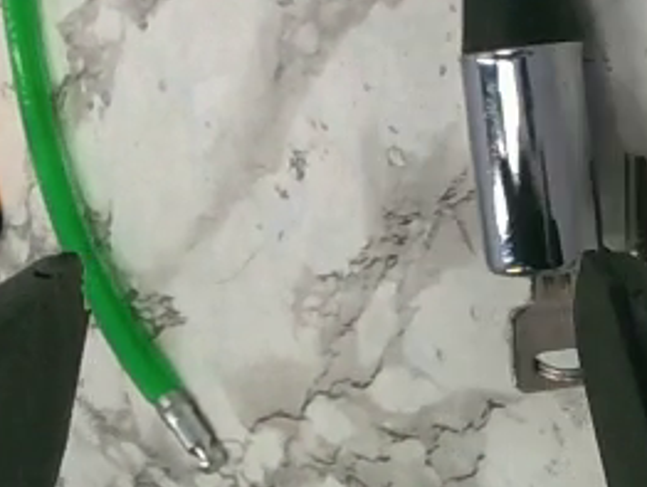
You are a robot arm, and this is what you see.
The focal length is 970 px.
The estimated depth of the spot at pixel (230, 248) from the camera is 11.8 in.
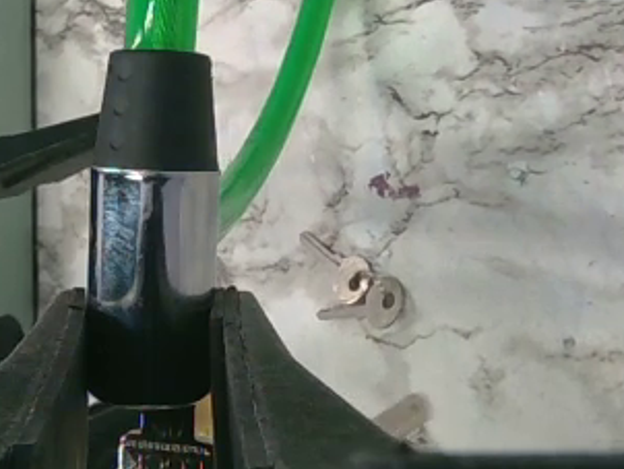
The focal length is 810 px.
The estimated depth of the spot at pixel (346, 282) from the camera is 13.3 in.
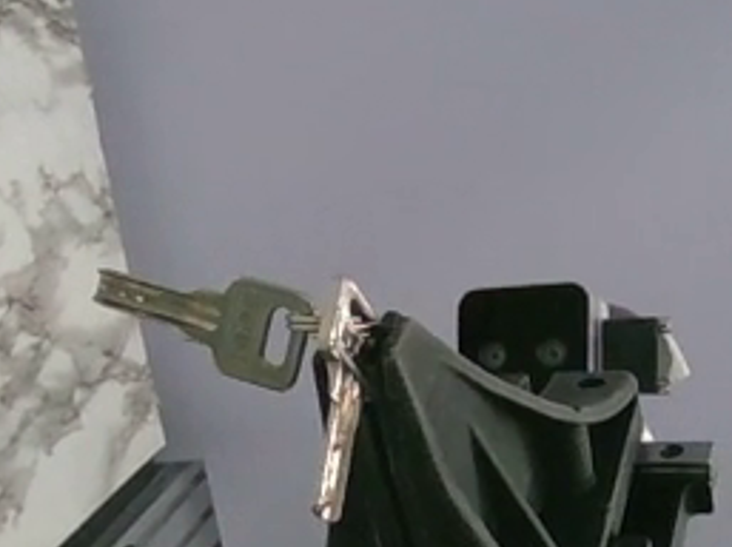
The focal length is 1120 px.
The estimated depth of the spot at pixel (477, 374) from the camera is 8.5 in.
